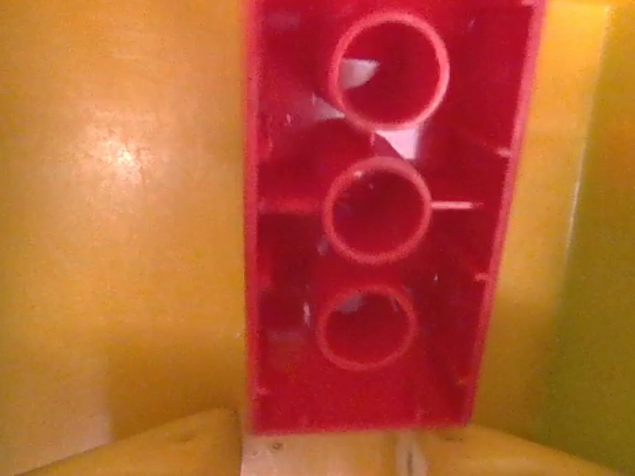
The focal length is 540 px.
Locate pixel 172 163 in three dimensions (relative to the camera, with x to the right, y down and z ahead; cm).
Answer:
(-2.3, -1.2, 8.5)

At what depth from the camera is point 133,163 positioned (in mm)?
84

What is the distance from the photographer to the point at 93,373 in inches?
3.60

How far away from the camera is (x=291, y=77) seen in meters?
0.074

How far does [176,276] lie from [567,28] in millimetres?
76

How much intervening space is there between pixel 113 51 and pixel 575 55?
2.94 inches

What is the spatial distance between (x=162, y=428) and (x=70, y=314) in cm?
2.5

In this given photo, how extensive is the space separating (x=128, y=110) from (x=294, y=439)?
0.063 meters

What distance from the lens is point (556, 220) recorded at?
0.095 metres

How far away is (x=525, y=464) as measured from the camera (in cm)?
7.1

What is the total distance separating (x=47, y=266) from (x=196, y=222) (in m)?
0.025

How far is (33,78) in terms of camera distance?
80 mm

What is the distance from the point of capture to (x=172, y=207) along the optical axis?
8.7cm

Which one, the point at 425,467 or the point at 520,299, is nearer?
the point at 425,467

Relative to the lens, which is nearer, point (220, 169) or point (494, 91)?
point (494, 91)

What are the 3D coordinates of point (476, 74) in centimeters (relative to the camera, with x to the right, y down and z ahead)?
(2.0, -2.0, 6.6)

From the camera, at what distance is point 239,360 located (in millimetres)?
93

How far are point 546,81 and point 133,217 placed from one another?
0.235ft

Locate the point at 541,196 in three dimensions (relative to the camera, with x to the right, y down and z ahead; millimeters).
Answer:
(39, -7, 94)

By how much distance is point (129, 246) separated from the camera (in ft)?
0.286
